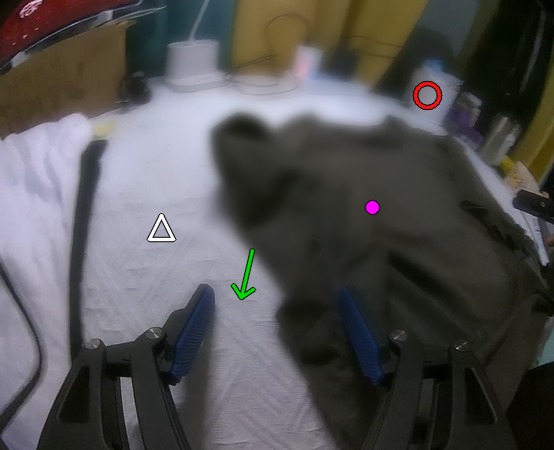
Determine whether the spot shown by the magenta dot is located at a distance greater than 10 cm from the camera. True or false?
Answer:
True.
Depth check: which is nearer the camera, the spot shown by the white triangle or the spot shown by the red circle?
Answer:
The spot shown by the white triangle is closest.
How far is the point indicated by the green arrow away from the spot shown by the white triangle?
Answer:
Just about 7.3 cm.
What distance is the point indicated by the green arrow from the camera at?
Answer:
Roughly 12.5 cm.
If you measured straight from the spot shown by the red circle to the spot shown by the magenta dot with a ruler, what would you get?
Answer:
roughly 44.8 cm
